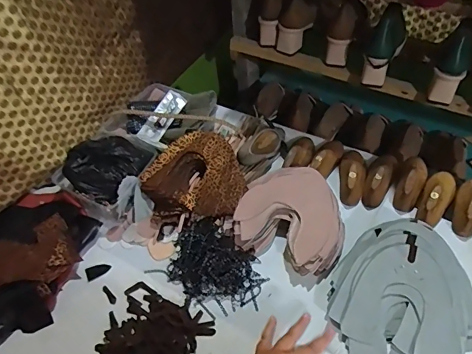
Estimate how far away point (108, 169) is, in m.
0.76
